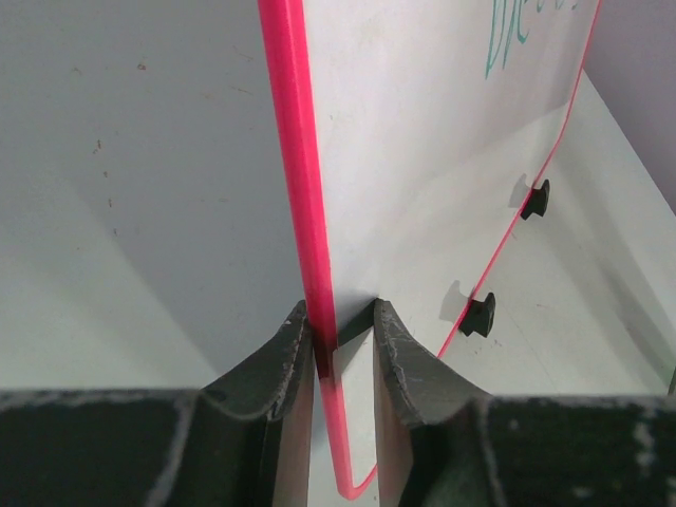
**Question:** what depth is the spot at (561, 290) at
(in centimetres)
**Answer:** 40.4

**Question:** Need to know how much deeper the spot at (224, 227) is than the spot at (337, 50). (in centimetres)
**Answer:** 15.9

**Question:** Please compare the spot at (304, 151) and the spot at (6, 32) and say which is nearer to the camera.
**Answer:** spot at (304, 151)

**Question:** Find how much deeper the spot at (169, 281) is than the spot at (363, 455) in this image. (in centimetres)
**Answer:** 3.1

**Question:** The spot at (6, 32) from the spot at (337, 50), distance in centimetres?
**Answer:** 21.9

